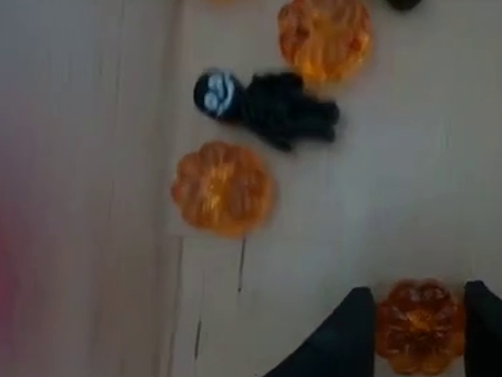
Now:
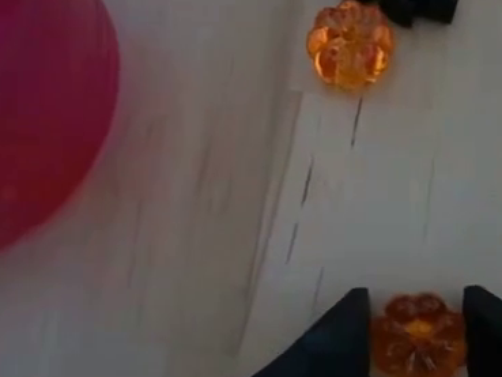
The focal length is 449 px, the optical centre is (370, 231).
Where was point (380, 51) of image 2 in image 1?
[253, 190]
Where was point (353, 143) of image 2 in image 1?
[239, 286]
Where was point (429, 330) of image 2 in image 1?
moved
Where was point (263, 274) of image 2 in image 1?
out of view
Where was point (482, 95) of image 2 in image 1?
[372, 221]
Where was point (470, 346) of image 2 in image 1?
on the gripper
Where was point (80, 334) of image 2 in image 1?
out of view
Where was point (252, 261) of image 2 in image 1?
out of view
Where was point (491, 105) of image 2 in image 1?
[383, 231]
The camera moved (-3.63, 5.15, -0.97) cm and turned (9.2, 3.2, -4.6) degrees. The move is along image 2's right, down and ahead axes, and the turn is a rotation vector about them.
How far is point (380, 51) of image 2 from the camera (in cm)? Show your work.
In image 1: (253, 190)
Lens distortion: small
With the camera's turn undone = (253, 190) rotated by (-9.2, -3.2, 4.6) degrees = (227, 252)
Shift in y = 252 - 51 = 201 px
Pixels from centre = 252 - 231 = 21 px
Depth = (focal length * move down - pixels from centre * move ahead) / shift = (449 * 5.15 - 21 * (-0.97)) / 201 = (2312.35 - (-20.37)) / 201 = 2332.72 / 201 = 11.6 cm
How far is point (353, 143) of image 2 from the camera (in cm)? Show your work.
In image 1: (239, 286)
Lens distortion: small
With the camera's turn undone = (239, 286) rotated by (-9.2, -3.2, 4.6) degrees = (199, 351)
Shift in y = 351 - 143 = 208 px
Pixels from centre = 351 - 231 = 120 px
Depth = (focal length * move down - pixels from centre * move ahead) / shift = (449 * 5.15 - 120 * (-0.97)) / 208 = (2312.35 - (-116.4)) / 208 = 2428.75 / 208 = 11.7 cm
